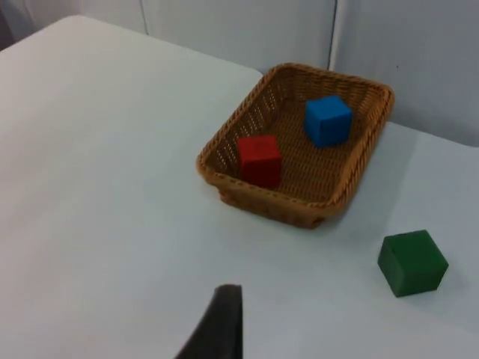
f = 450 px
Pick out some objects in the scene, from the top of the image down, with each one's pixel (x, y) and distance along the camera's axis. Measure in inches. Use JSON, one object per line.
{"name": "blue cube", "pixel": [328, 120], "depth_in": 24.9}
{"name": "red cube", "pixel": [260, 158], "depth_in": 22.7}
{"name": "brown wicker basket", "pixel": [316, 185], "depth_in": 24.1}
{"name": "green cube", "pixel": [412, 263], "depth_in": 18.8}

